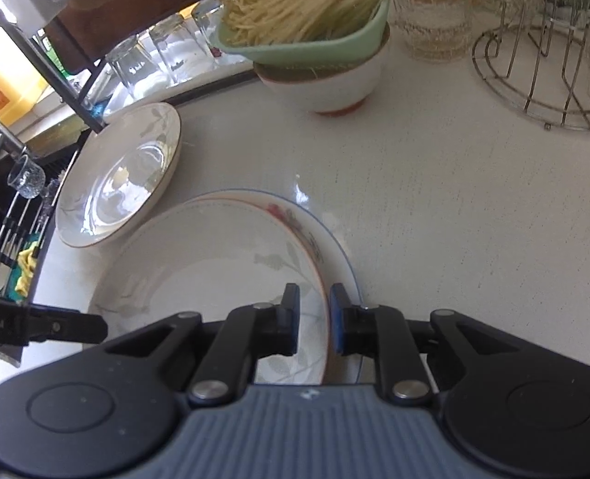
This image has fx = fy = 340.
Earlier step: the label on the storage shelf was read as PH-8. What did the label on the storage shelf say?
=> The storage shelf label said PH-8.
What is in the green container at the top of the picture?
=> It looks like a pile of pale noodles.
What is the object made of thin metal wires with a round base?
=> It is a wire rack.
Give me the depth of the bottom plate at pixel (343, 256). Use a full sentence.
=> The z-distance from the camera to the bottom plate at pixel (343, 256) is 17.2 centimeters.
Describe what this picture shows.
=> A black gripper is over a stack of plates on a white table, with another plate, some glasses, a wire rack and a container of noodles nearby.
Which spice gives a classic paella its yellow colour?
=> Saffron
